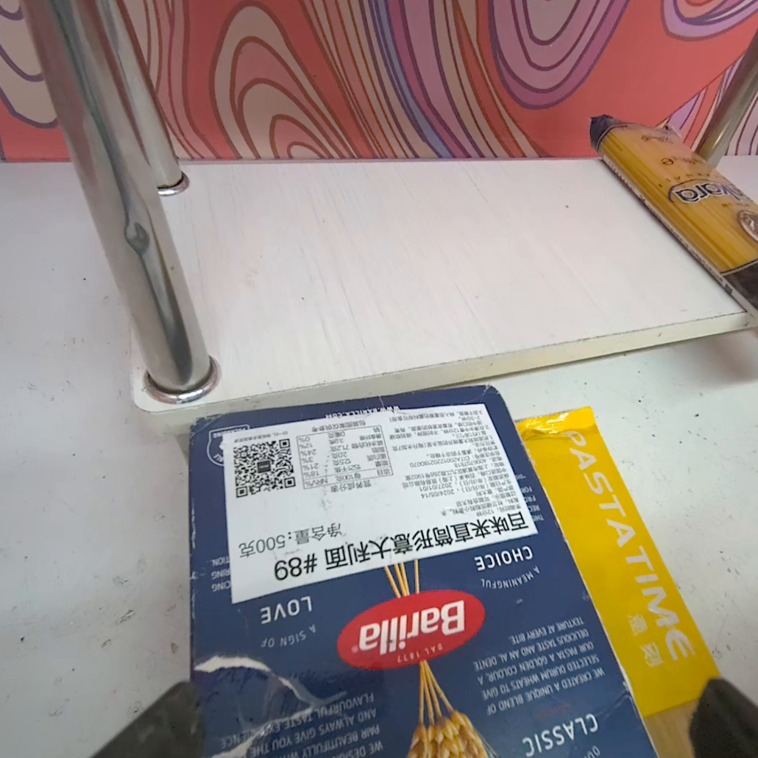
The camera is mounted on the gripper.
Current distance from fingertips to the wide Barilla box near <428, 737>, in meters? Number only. 0.067
